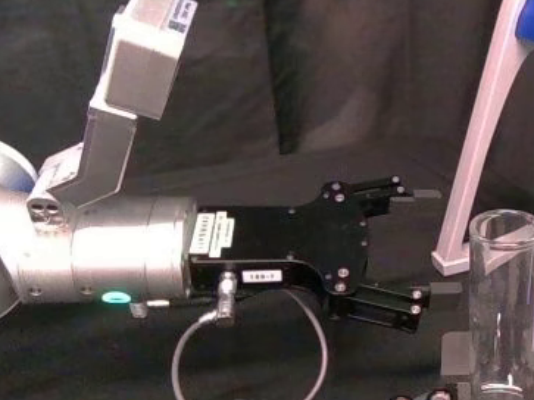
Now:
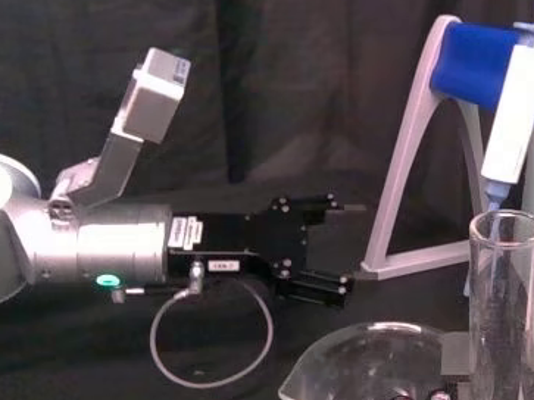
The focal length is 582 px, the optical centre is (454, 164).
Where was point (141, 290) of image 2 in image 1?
[166, 302]
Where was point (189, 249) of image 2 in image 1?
[216, 256]
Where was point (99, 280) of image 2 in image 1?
[104, 297]
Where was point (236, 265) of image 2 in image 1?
[277, 275]
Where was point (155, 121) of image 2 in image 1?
[147, 89]
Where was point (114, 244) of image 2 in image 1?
[118, 254]
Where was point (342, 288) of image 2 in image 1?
[415, 307]
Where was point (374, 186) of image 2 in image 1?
[446, 158]
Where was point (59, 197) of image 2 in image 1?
[40, 195]
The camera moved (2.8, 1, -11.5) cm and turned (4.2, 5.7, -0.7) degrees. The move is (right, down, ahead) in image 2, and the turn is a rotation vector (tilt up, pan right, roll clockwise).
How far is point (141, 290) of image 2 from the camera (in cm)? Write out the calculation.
Match in image 1: (166, 302)
Lens distortion: small
With the camera's turn undone = (166, 302) rotated by (-4.2, -5.7, 0.7) degrees = (81, 353)
Parallax in y = 353 - 290 = 63 px
Pixels from centre = 353 - 164 = 189 px
Depth = (focal length * move down - pixels from centre * move ahead) / parallax = (582 * 1 - 189 * (-11.5)) / 63 = (582 - (-2173.5)) / 63 = 2755.5 / 63 = 43.7 cm
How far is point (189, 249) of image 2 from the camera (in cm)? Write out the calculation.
Match in image 1: (216, 256)
Lens distortion: small
With the camera's turn undone = (216, 256) rotated by (-4.2, -5.7, 0.7) degrees = (140, 302)
Parallax in y = 302 - 249 = 53 px
Pixels from centre = 302 - 164 = 138 px
Depth = (focal length * move down - pixels from centre * move ahead) / parallax = (582 * 1 - 138 * (-11.5)) / 53 = (582 - (-1587)) / 53 = 2169 / 53 = 40.9 cm
